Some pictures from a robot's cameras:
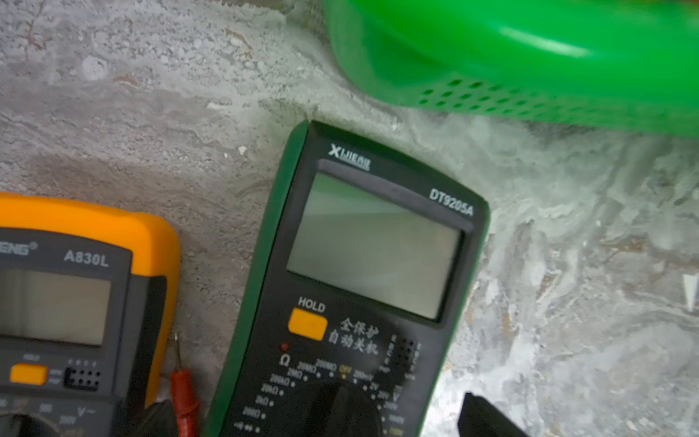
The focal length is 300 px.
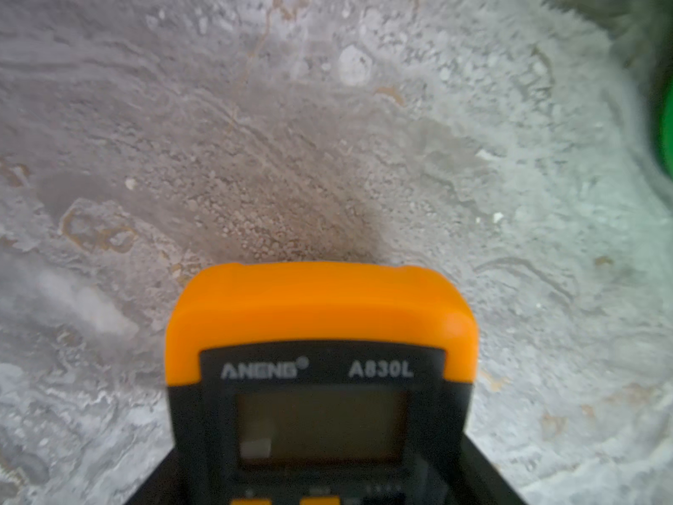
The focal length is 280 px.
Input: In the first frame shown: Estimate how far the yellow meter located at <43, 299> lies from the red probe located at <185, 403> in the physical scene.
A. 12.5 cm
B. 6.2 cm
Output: B. 6.2 cm
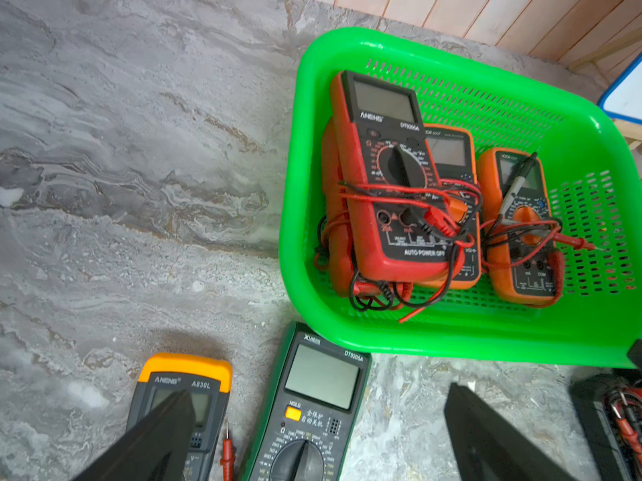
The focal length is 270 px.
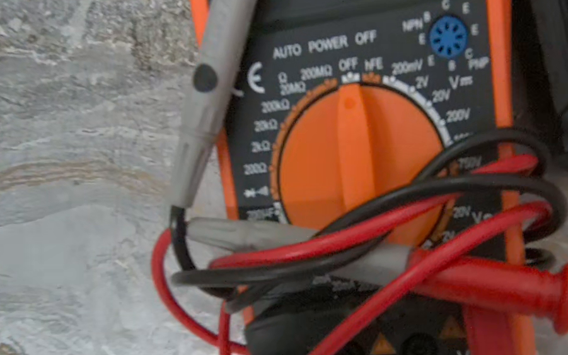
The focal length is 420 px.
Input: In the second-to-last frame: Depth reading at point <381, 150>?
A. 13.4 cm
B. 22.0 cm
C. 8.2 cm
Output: B. 22.0 cm
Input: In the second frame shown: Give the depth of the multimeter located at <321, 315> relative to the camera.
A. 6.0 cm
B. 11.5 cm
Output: A. 6.0 cm
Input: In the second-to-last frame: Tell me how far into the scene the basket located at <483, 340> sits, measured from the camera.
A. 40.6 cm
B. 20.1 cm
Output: B. 20.1 cm
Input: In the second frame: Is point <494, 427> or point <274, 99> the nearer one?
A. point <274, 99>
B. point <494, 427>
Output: A. point <274, 99>
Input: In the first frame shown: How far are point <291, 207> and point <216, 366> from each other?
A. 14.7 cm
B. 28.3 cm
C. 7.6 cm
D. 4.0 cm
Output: C. 7.6 cm
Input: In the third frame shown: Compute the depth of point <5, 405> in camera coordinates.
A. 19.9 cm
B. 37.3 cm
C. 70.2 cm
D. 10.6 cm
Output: A. 19.9 cm
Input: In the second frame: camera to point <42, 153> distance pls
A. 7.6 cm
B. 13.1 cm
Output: A. 7.6 cm
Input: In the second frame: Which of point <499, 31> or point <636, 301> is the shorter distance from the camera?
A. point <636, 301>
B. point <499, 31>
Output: B. point <499, 31>
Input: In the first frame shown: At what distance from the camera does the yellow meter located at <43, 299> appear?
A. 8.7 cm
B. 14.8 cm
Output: A. 8.7 cm
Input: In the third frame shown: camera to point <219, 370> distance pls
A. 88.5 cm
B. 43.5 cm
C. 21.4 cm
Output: C. 21.4 cm
